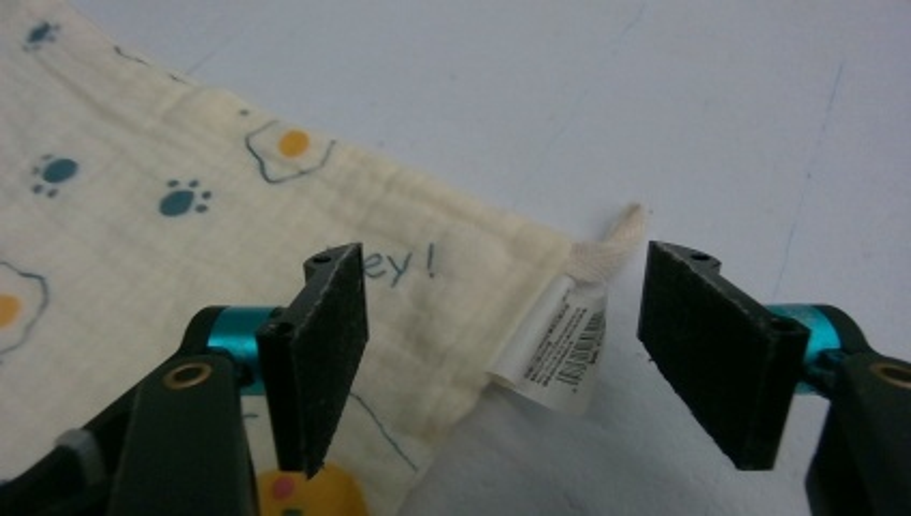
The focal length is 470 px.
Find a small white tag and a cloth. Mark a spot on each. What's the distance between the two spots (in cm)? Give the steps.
Small white tag: pixel (544, 366), depth ≈ 10.9 cm
Cloth: pixel (175, 196), depth ≈ 14.4 cm
Gap in the image plane ≈ 11.7 cm
Depth gap = 14.4 - 10.9 = 3.5 cm
Distance = √(gap in the image plane² + depth gap²) = √(11.7² + 3.5²) = 12.2 cm
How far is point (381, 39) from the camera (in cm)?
17.6
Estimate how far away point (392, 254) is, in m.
0.130
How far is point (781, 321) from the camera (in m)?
0.066
